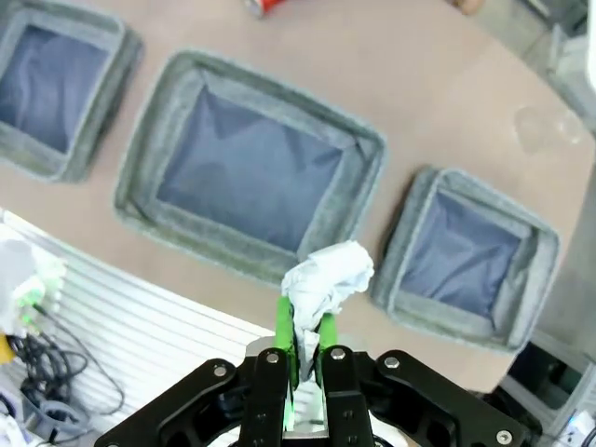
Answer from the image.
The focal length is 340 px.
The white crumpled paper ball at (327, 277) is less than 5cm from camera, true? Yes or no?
no
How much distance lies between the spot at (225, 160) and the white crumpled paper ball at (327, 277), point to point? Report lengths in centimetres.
About 33.9cm, straight-line.
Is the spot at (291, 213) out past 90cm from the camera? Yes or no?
no
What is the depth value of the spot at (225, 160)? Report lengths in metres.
I'd say 0.436m.
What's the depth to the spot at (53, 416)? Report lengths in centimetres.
Depth: 58.8cm.
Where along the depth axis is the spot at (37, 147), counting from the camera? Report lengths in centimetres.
That's 39.0cm.
